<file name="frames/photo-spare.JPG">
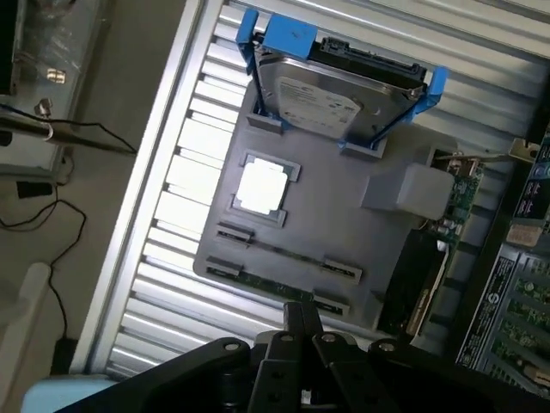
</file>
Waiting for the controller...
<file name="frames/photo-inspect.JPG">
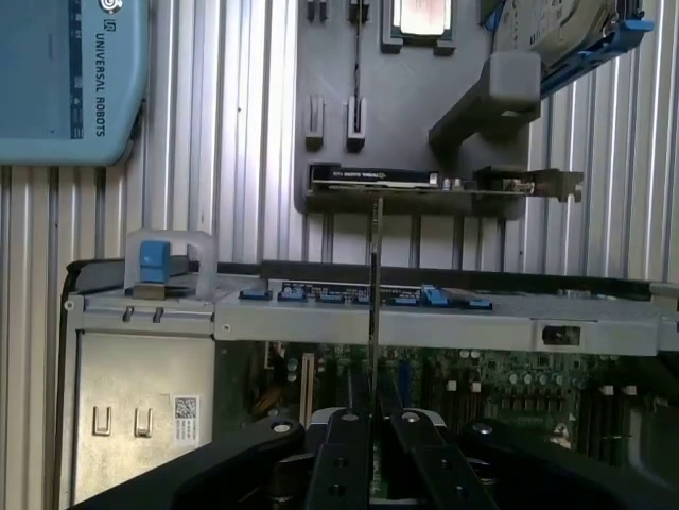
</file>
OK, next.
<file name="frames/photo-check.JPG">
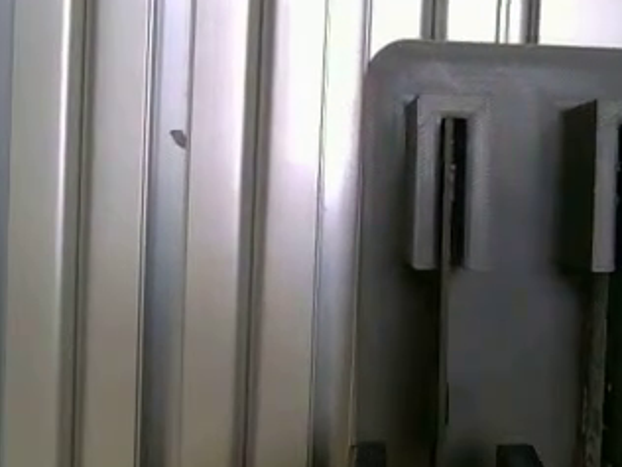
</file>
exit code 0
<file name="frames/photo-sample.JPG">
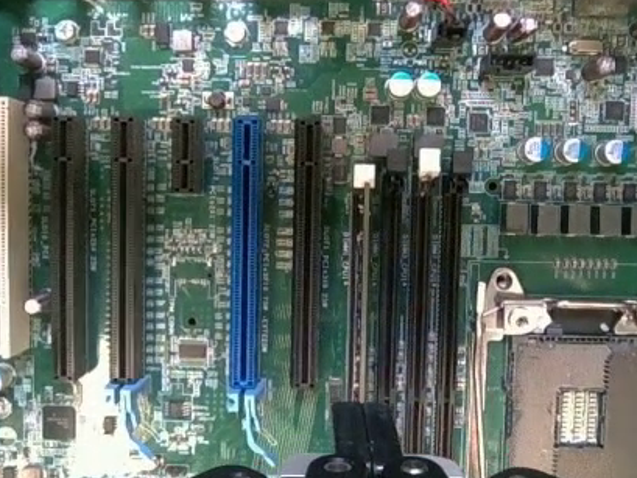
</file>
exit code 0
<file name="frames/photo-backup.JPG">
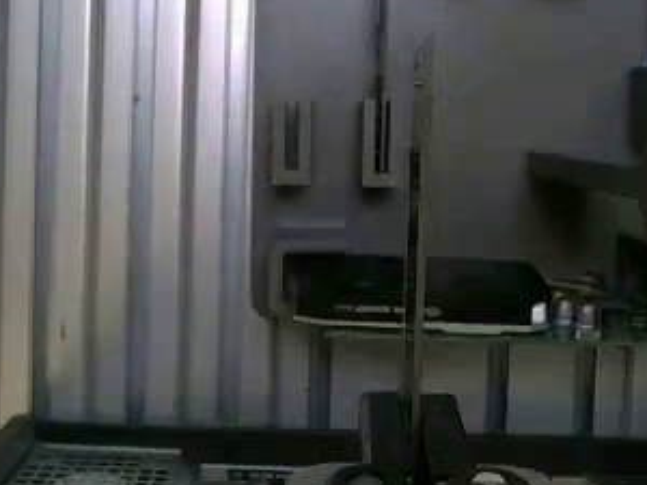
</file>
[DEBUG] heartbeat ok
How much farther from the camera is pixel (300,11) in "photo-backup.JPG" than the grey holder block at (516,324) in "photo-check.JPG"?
175 millimetres

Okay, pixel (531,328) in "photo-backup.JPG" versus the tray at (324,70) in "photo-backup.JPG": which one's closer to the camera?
pixel (531,328) in "photo-backup.JPG"

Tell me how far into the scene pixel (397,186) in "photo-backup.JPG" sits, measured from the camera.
359 millimetres

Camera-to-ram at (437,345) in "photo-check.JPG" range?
173 millimetres

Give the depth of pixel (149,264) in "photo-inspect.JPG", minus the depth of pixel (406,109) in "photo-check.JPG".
34 millimetres

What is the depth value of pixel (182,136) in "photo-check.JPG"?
186 millimetres

